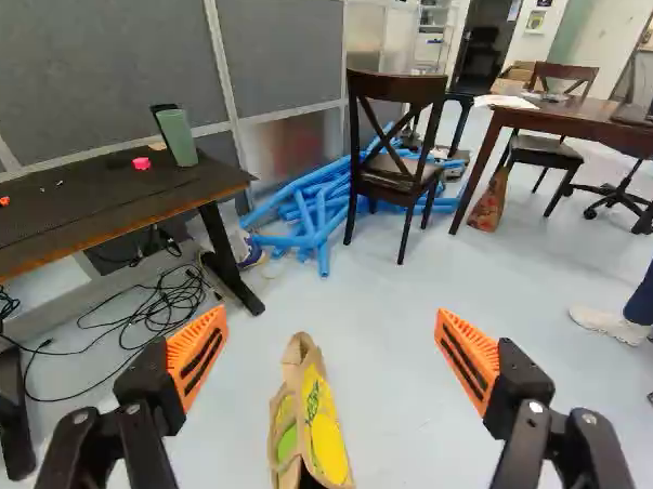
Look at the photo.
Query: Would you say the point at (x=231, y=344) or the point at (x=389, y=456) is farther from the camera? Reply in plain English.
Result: The farther one is the point at (x=231, y=344).
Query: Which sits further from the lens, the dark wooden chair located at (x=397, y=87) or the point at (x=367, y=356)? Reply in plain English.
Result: The more distant is the point at (x=367, y=356).
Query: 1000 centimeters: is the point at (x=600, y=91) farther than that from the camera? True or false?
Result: False
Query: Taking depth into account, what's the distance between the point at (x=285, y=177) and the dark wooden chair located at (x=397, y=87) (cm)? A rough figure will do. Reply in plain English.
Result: Estimated: 106 centimeters.
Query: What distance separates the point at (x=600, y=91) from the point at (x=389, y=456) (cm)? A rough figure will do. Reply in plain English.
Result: 777 centimeters
